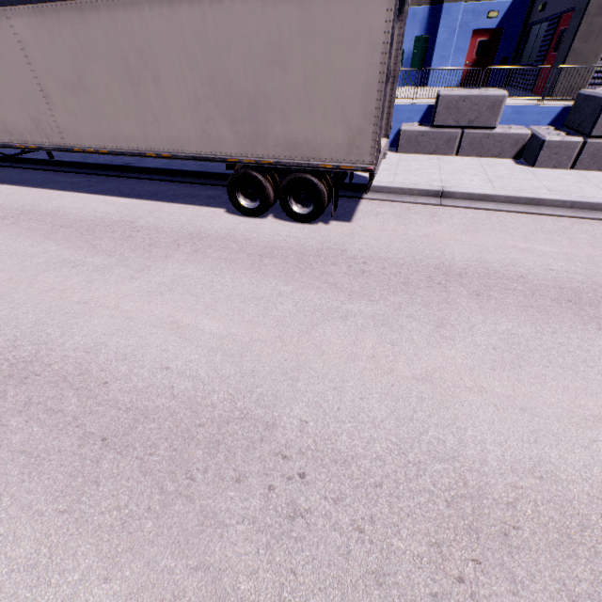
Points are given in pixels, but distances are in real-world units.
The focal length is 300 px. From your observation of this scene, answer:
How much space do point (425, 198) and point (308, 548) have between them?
7761 mm

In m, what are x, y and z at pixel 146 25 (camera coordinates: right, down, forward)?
(-2.78, -4.94, 5.41)

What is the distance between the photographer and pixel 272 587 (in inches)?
82.0

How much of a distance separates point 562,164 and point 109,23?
11722mm

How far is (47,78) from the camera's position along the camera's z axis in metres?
6.59

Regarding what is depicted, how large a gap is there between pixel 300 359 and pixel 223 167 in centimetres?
823

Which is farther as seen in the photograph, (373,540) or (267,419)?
(267,419)

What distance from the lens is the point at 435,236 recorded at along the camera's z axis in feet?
20.4

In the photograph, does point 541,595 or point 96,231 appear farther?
point 96,231

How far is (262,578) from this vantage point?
2123mm

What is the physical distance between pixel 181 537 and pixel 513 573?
7.95ft

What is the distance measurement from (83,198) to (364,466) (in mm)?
9863

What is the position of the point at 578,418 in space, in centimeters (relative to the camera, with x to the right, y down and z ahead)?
(279, 118, 303)

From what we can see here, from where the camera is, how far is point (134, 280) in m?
5.12

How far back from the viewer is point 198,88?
5773 mm

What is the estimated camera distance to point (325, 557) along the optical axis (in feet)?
7.23

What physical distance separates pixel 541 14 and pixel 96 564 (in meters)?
22.2

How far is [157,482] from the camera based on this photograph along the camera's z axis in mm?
2627

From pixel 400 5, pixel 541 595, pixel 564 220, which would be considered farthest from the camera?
pixel 564 220

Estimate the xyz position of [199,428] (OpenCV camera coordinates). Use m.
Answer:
(-1.01, 1.27, 3.01)

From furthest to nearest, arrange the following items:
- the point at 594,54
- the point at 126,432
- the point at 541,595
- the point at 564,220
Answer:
the point at 594,54
the point at 564,220
the point at 126,432
the point at 541,595

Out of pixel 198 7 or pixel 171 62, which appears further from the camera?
pixel 171 62

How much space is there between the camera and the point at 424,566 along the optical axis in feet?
7.07
